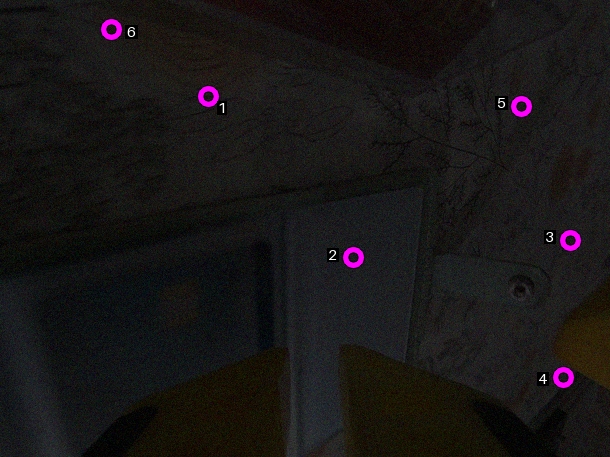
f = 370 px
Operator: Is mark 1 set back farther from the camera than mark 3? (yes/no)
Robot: No.
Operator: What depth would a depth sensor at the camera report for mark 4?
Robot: The distance between the lens and mark 4 is 16.7 inches.
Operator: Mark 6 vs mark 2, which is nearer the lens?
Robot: In the depth comparison of mark 6 and mark 2, the closer one is mark 6.
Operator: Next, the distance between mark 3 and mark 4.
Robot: The distance separating mark 3 and mark 4 is roughly 8.5 inches.
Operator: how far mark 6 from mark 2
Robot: The 3D distance between mark 6 and mark 2 comes to 3.6 inches.
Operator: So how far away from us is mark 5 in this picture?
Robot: The camera depth at mark 5 is 7.5 inches.
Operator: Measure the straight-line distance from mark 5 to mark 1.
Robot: The distance of mark 5 from mark 1 is about 6.7 inches.
